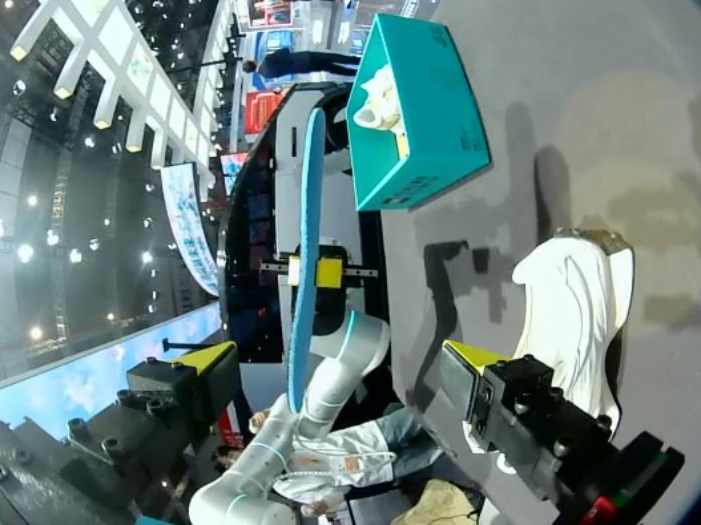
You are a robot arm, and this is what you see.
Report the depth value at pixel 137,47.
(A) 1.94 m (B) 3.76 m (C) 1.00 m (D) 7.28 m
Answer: (B)
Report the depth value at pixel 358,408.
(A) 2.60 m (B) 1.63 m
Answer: (A)
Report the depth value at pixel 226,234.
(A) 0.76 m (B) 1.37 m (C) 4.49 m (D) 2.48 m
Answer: (D)
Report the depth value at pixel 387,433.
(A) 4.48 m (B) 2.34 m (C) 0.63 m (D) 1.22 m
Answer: (D)
